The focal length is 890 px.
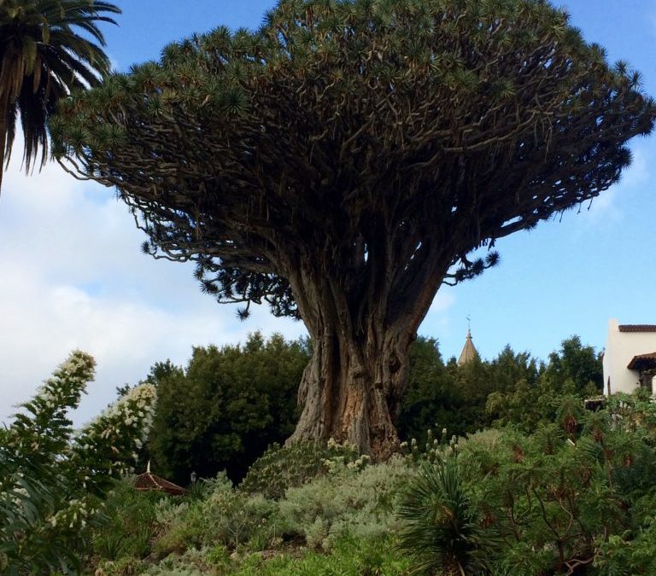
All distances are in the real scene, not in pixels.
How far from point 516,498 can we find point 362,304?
1335cm

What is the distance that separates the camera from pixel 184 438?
31.3m

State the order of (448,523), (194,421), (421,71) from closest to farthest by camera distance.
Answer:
(448,523) → (421,71) → (194,421)

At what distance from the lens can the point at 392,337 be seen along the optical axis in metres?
22.2

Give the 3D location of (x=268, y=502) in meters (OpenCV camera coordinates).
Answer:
(-1.04, 3.75, 15.63)

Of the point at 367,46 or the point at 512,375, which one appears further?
the point at 512,375

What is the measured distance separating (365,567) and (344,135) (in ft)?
36.5

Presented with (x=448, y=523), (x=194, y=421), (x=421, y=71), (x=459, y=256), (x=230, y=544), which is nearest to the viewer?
(x=448, y=523)

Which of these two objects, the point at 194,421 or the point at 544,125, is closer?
the point at 544,125

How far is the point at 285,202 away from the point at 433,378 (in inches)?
574

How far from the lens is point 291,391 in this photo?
109 ft

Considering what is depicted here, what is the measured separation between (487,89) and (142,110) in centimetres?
773

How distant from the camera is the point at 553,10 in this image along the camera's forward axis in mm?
21391

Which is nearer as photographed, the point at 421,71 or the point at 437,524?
the point at 437,524

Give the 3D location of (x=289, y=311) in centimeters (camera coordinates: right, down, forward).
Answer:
(-117, 74, 2752)

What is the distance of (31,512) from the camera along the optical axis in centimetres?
519

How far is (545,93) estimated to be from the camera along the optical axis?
69.7 feet

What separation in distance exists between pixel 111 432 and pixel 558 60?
18.1 m

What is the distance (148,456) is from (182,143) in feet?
63.1

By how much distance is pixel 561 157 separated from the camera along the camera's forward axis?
2311 centimetres

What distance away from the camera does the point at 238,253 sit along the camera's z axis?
77.5 ft

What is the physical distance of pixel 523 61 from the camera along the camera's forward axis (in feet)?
68.7

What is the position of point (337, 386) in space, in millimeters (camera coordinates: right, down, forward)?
(243, 2448, 22094)
